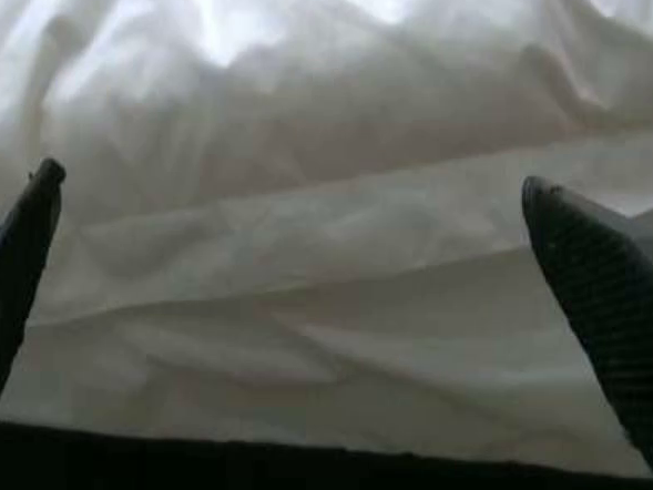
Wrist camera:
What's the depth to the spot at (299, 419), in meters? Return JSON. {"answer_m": 0.317}
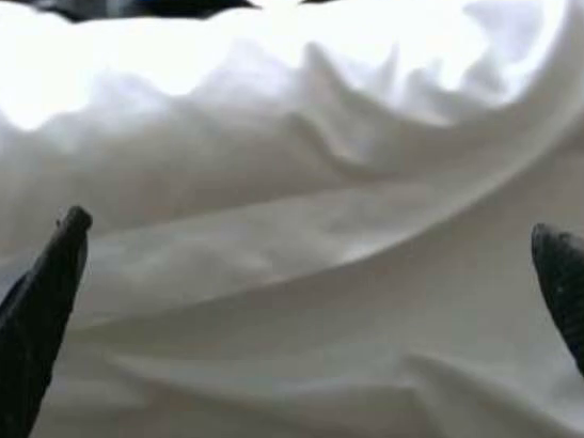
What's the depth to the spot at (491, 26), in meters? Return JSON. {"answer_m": 0.380}
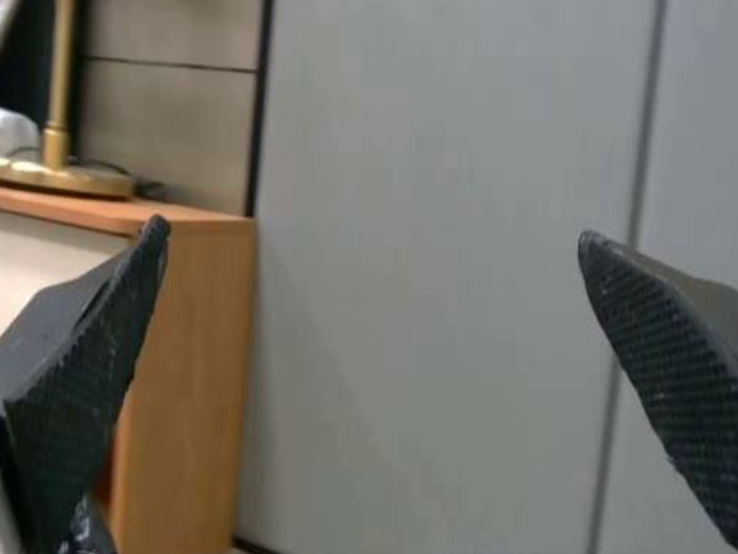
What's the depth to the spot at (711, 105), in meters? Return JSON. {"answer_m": 0.638}
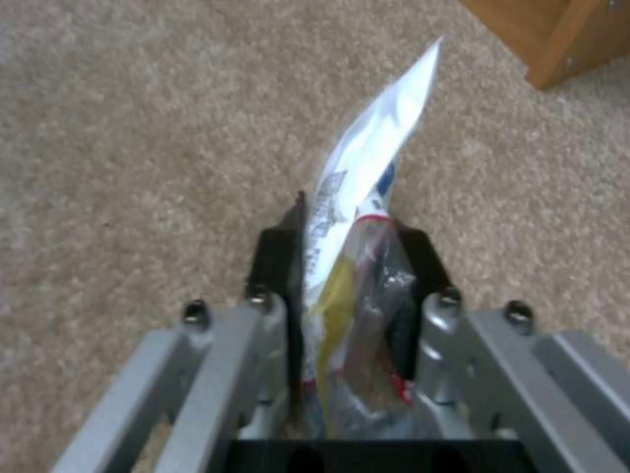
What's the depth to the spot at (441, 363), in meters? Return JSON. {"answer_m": 0.085}
